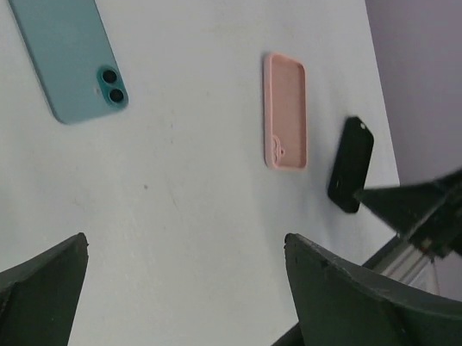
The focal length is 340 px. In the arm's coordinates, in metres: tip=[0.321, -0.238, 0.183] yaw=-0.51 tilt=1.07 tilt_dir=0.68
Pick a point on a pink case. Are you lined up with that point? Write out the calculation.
Pink case: at (284, 73)
Going straight down, the gripper lands at: (76, 234)
Offset right in the image ≈ 0.269 m
Offset up in the image ≈ 0.211 m
Image right, in the arm's axes = (cos(yaw), sin(yaw)) = (cos(-0.51), sin(-0.51)) = (0.873, -0.488)
Image up, in the arm's axes = (-sin(yaw), cos(yaw)) = (0.488, 0.873)
Move = offset right · image right + offset up · image up = 0.269 · (0.873, -0.488) + 0.211 · (0.488, 0.873) = (0.338, 0.053) m
Target = tip + move = (0.321, -0.238) + (0.338, 0.053) = (0.659, -0.185) m
Length of the move = √(0.338² + 0.053²) = 0.342 m
Lined up (within 0.02 m)? 0.342 ≥ 0.02, so no
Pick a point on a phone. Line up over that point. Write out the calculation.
Phone: at (60, 26)
Going straight down, the gripper lands at: (76, 234)
Offset right in the image ≈ -0.021 m
Offset up in the image ≈ 0.176 m
Image right, in the arm's axes = (cos(yaw), sin(yaw)) = (cos(-0.51), sin(-0.51)) = (0.873, -0.488)
Image up, in the arm's axes = (-sin(yaw), cos(yaw)) = (0.488, 0.873)
Move = offset right · image right + offset up · image up = -0.021 · (0.873, -0.488) + 0.176 · (0.488, 0.873) = (0.068, 0.164) m
Target = tip + move = (0.321, -0.238) + (0.068, 0.164) = (0.389, -0.074) m
Length of the move = √(0.068² + 0.164²) = 0.178 m
Lined up to begin with (within 0.02 m)? 0.178 ≥ 0.02, so no
